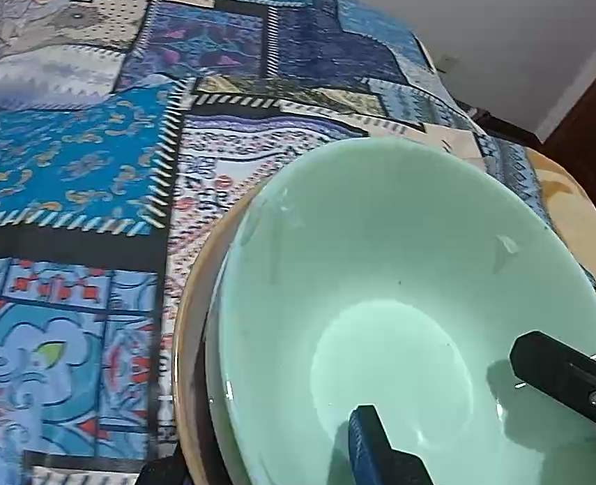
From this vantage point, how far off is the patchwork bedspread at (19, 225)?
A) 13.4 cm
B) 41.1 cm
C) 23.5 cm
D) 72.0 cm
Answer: C
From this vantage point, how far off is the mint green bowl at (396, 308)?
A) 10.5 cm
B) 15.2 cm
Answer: B
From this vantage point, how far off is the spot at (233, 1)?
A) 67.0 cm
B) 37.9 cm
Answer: A
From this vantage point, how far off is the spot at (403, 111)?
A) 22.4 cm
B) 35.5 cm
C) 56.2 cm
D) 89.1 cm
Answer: C
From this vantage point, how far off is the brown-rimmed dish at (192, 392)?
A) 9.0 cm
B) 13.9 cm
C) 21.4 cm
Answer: A
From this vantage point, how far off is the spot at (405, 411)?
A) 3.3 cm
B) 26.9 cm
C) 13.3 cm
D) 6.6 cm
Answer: C
